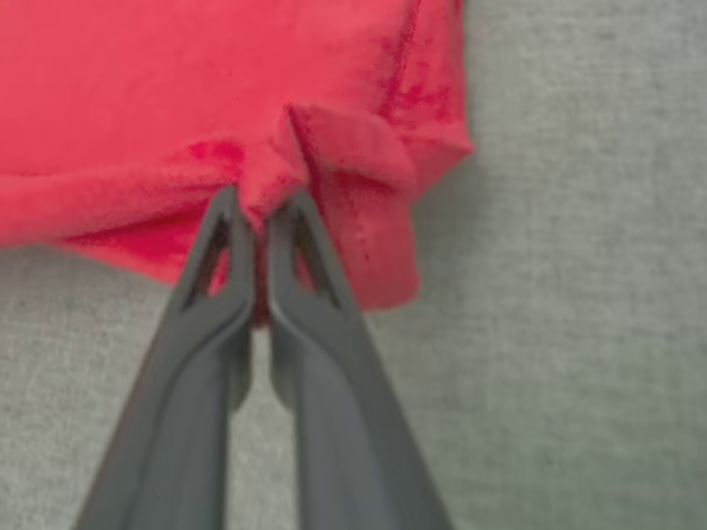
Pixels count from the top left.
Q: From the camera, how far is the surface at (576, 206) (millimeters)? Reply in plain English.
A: Estimated at 146 mm.
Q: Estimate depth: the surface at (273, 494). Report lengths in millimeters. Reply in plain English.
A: Maybe 141 mm.
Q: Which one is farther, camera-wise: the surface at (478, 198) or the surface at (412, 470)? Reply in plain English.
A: The surface at (478, 198) is the more distant one.
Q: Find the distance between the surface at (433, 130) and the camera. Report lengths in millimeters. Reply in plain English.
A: It's 149 mm away.
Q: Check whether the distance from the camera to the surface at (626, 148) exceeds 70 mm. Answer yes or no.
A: Yes
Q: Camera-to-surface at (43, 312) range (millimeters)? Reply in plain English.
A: 160 mm from the camera.
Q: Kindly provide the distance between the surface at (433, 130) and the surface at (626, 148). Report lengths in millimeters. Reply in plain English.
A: About 40 mm apart.
